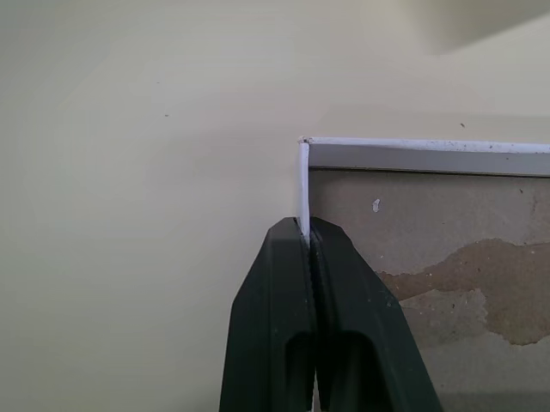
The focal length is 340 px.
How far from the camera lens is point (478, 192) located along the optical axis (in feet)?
0.360

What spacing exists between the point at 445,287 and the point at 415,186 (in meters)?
0.033

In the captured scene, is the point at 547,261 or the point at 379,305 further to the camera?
the point at 547,261

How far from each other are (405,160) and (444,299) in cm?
4.6

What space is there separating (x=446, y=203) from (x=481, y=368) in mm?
53

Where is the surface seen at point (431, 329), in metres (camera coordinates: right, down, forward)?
(0.050, 0.039, 0.105)

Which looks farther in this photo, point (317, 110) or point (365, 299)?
point (317, 110)

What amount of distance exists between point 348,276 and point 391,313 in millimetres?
10

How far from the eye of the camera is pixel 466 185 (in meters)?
0.110

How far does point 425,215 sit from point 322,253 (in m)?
0.053

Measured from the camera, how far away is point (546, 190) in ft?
0.365

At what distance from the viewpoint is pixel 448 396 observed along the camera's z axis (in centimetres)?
10.3

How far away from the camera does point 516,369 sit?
0.349ft

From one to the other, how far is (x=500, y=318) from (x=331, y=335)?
8.0cm

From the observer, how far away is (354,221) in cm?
10.7

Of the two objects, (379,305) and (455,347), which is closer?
(379,305)

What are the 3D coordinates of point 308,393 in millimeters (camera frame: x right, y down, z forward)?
(7, 34, 62)

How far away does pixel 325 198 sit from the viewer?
105mm

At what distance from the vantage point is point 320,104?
0.116 m

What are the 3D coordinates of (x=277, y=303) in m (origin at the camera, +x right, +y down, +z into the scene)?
(0.001, 0.018, 0.062)

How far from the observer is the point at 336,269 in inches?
2.71
